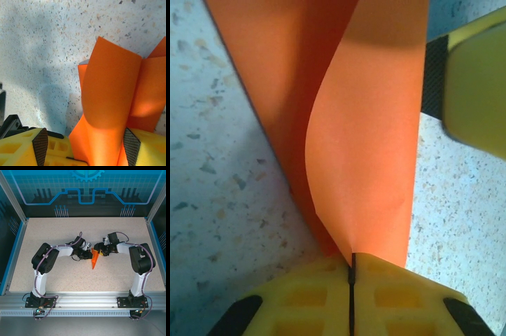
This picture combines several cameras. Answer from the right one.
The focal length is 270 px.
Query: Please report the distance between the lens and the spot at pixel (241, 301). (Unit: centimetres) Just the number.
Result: 6.2
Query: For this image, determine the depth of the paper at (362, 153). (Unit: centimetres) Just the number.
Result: 8.1
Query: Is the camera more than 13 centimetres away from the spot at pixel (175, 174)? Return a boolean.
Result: False
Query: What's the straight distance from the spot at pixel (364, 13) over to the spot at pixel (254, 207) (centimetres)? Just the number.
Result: 6.0
